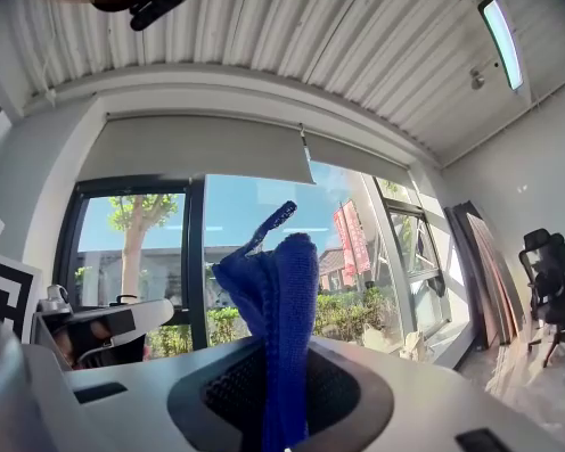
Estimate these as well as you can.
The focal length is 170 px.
How far is the cloth seen at (x=278, y=300) from me, looking through this camera, in centimetres?
8 cm
In this picture, how far from the camera is the surface at (x=424, y=185), in centimetres?
200 cm
Please report the distance between the lens and the surface at (x=138, y=240). (Unit: centimetres)
85 cm
Let me know the depth of the surface at (x=169, y=307). (Unit: centimetres)
16 cm
